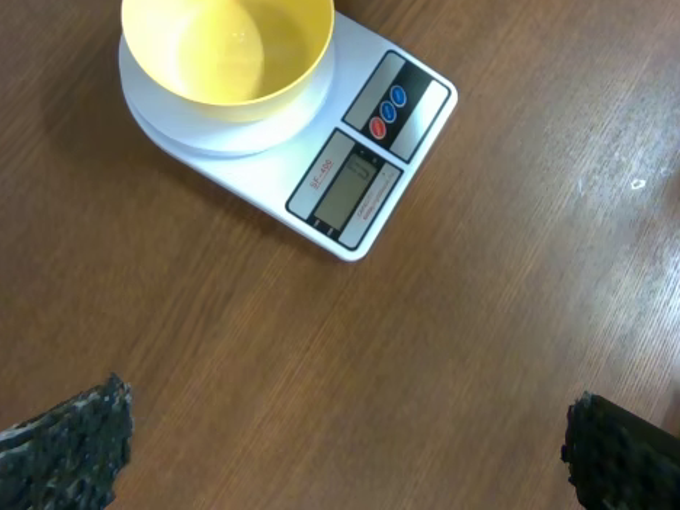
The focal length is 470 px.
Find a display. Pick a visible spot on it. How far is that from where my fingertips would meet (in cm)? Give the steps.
Where the fingertips would meet: at (352, 416), depth: about 9.5 cm
Display: at (358, 173), depth: about 32.2 cm
Ahead = object depth - fingertip depth = 32.2 - 9.5 = 22.7 cm
Right of the fingertips: about 0.2 cm
Down from the fingertips: about -8.5 cm
Total distance = sqrt(ahead^2 + right^2 + down^2) = sqrt(22.7^2 + 0.2^2 + (-8.5)^2) = 24.2 cm
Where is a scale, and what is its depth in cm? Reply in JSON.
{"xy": [321, 162], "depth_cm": 31.9}
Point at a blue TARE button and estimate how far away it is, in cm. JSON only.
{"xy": [400, 96], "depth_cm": 33.5}
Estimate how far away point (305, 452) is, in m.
0.301
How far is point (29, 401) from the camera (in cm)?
29.6
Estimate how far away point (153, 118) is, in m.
0.303
